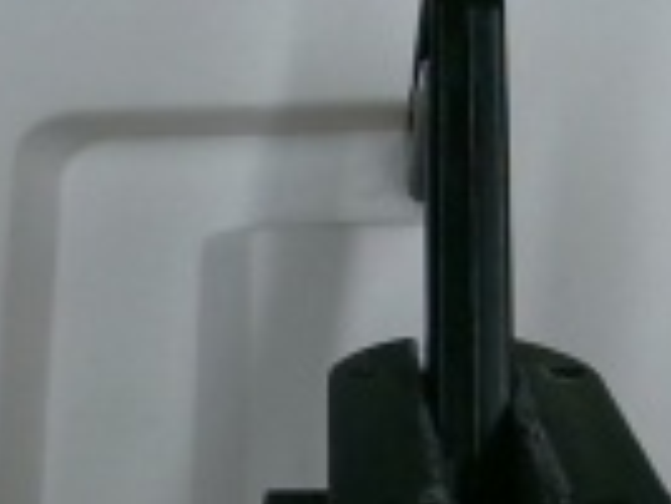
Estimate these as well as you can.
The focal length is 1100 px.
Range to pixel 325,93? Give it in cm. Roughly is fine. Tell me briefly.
Depth: 13 centimetres.

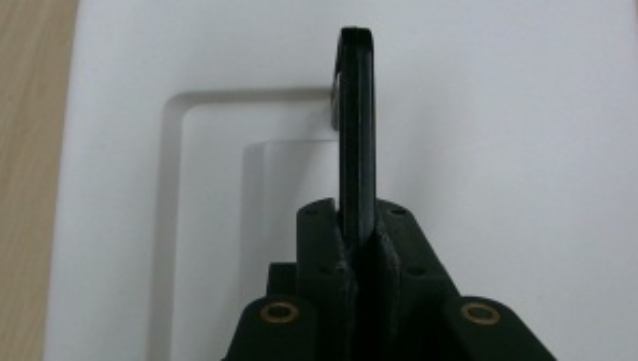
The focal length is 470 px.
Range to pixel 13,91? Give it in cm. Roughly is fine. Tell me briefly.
Depth: 42 centimetres.

